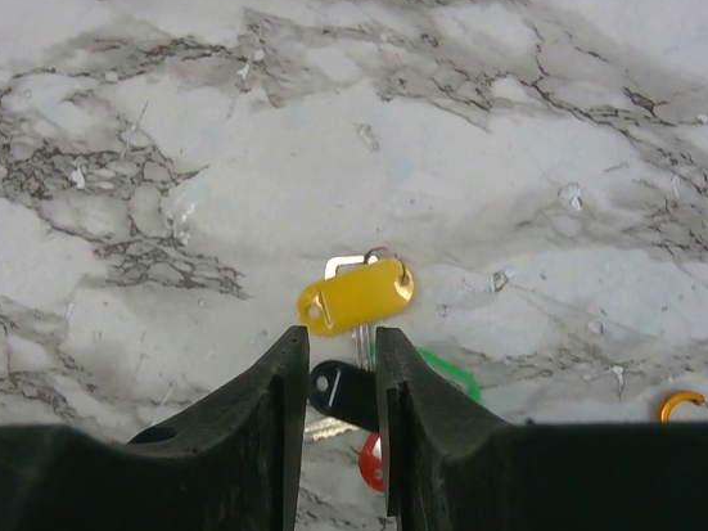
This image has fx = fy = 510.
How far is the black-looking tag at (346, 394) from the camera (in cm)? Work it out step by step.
Physical size ≈ 2.2 cm
Opposite edges: (338, 419), (356, 365)
Size in the image = √((356 - 338)² + (419 - 365)²) = 57 px
Distance = focal length × physical size / size in the image = 510 × 2.2 / 57 = 19.7 cm
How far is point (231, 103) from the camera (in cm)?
21.5
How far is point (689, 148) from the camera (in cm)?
19.9
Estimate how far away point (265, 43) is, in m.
0.216
